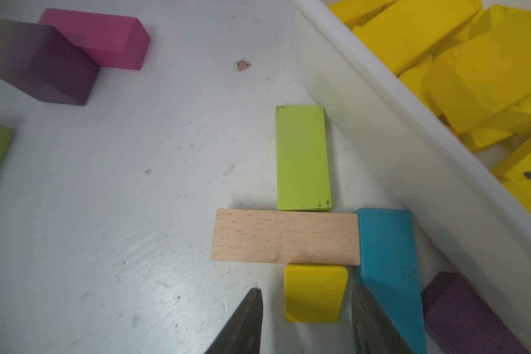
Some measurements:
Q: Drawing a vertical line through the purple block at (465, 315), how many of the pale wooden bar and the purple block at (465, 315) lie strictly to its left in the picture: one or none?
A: One
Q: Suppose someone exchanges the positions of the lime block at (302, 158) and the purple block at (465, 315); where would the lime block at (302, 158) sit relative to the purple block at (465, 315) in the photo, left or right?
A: Right
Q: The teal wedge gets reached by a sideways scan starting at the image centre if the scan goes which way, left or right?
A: Right
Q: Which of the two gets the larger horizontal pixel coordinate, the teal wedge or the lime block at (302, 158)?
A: The teal wedge
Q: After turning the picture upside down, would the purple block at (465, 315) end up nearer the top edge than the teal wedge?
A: Yes
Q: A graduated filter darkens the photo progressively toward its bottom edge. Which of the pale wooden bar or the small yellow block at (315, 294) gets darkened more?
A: The small yellow block
